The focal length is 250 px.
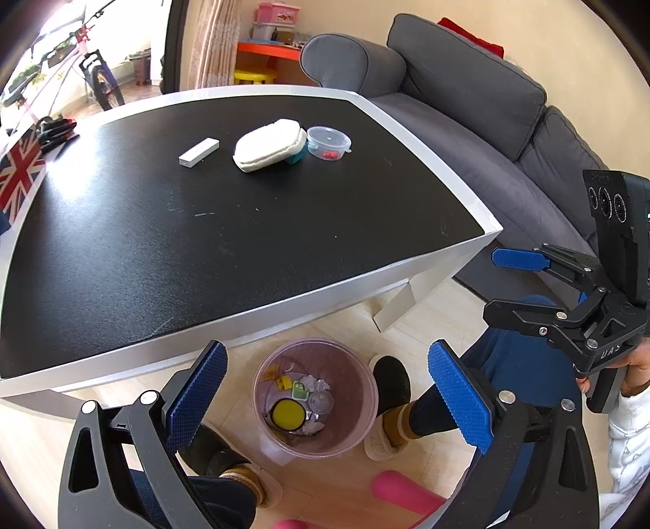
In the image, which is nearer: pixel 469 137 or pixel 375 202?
pixel 375 202

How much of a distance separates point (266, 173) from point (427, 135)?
1.741ft

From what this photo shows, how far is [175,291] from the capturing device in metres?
0.160

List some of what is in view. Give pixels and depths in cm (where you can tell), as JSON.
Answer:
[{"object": "white bar", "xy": [199, 151], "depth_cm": 23.7}, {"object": "black table", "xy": [203, 228], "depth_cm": 19.6}, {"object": "translucent pink trash bin", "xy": [315, 397], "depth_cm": 54.2}, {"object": "clear lidded cup", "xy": [328, 143]}, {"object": "grey sofa", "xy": [488, 122], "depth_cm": 78.9}, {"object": "yellow lid", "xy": [289, 414], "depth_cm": 49.8}]

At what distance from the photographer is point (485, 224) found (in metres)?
0.343

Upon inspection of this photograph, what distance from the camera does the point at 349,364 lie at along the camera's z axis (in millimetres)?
446

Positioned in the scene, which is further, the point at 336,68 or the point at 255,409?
the point at 336,68

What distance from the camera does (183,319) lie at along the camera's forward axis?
0.151 metres

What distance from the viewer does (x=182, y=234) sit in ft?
0.613

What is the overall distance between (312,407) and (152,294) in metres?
0.484

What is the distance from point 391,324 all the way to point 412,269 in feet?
1.387

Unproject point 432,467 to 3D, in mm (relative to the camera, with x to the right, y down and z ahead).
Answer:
(291, 536, 503)

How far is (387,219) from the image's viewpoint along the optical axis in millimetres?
265

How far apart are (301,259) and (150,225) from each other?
0.145 m

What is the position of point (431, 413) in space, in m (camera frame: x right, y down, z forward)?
(0.178, 0.238, 0.360)

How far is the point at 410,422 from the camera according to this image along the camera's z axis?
41.3 centimetres

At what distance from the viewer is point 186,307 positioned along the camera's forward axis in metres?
0.157

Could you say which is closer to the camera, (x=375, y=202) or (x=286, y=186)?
(x=286, y=186)
